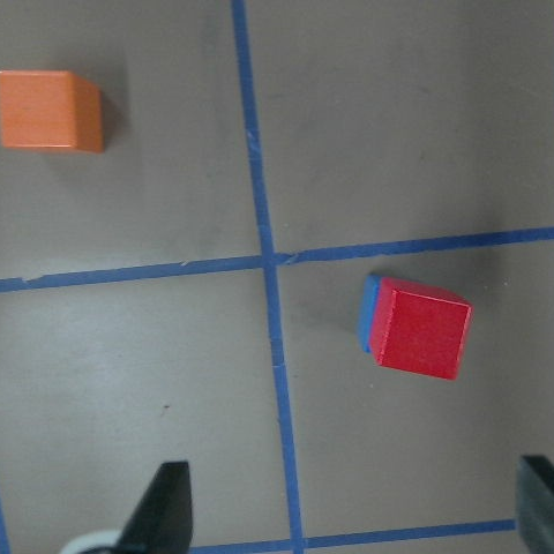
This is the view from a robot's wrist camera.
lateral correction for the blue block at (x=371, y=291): Right
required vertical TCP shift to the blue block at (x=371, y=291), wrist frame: 23mm up
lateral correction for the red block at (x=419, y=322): 53mm right
